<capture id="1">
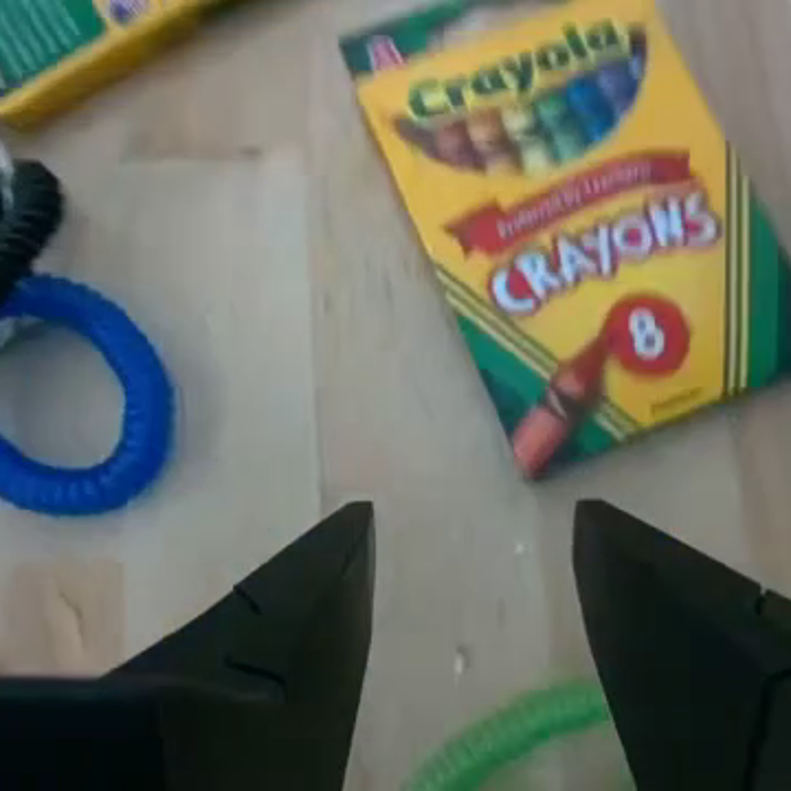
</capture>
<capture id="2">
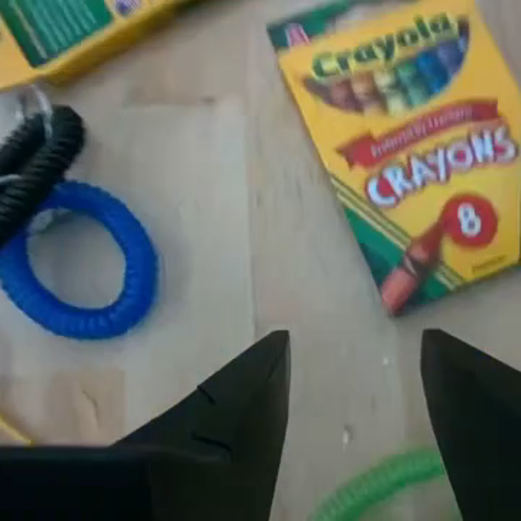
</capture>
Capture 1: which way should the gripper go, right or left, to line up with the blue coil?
left
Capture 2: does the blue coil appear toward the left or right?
left
